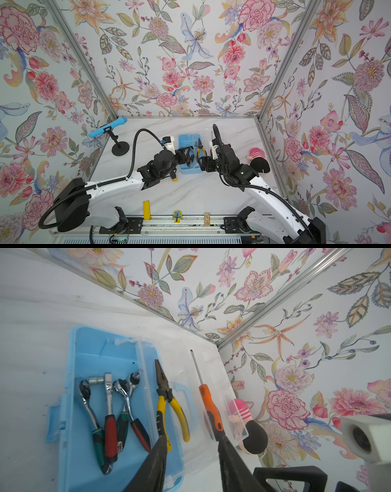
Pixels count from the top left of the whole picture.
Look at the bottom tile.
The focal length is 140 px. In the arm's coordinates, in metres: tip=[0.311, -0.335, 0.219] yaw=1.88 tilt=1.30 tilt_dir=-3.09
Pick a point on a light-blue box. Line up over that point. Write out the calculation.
Light-blue box: at (91, 349)
Going straight down, the gripper lands at: (98, 476)
Gap right in the picture ≈ -0.096 m
Gap up in the picture ≈ 0.184 m
Picture right, in the arm's axes = (cos(yaw), sin(yaw)) = (cos(1.88), sin(1.88)) = (-0.304, 0.953)
Picture up, in the arm's axes = (-sin(yaw), cos(yaw)) = (-0.953, -0.304)
Move = gap right × picture right + gap up × picture up = -0.096 × (-0.304, 0.953) + 0.184 × (-0.953, -0.304) = (-0.146, -0.147) m
Target = tip + move = (0.311, -0.335) + (-0.146, -0.147) = (0.165, -0.482) m
Distance to move = √((-0.146)² + (-0.147)²) = 0.207 m
Lined up before moving (within 0.02 m)? 0.207 ≥ 0.02, so no
